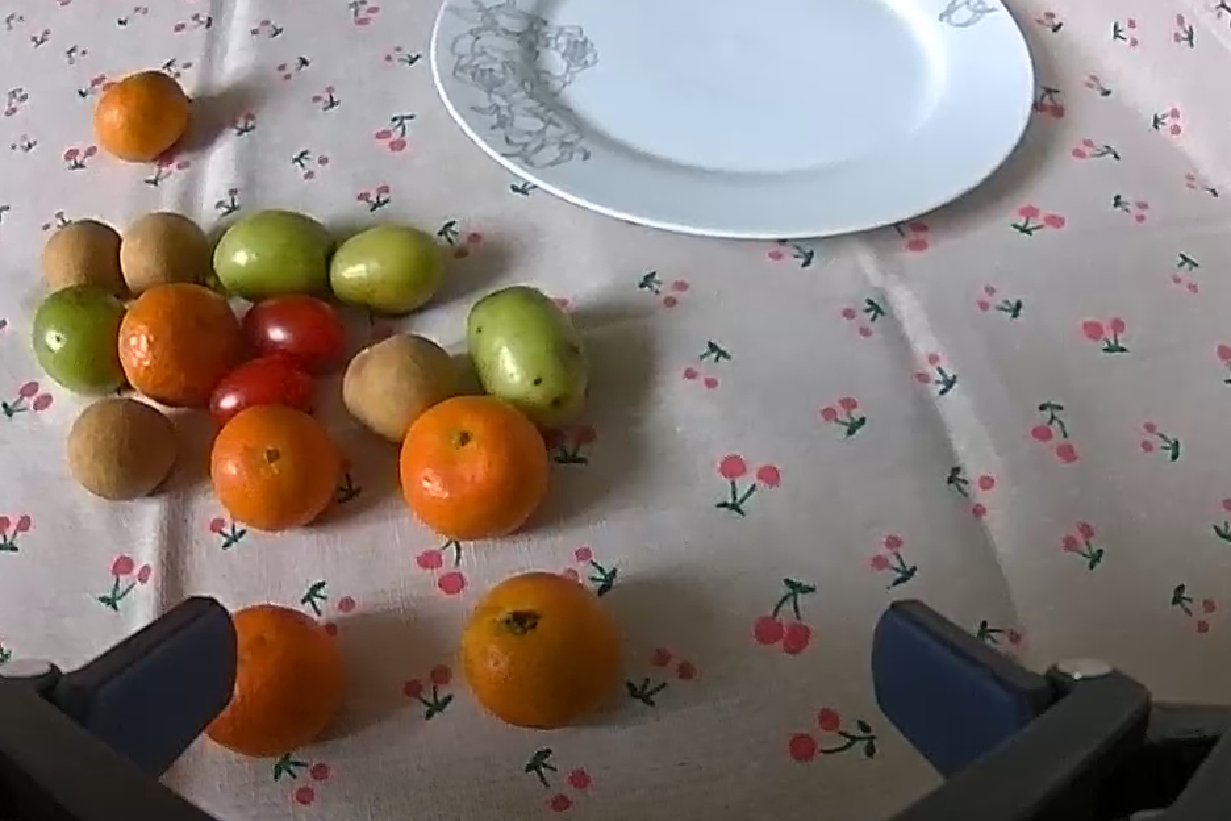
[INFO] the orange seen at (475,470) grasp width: 3.3 cm.
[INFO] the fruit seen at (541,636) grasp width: 3.1 cm.
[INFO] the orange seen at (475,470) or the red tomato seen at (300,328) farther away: The red tomato.
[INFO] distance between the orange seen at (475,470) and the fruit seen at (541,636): 4.2 cm.
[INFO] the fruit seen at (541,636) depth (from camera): 18.2 cm.
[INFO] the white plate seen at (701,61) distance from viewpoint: 32.0 cm.
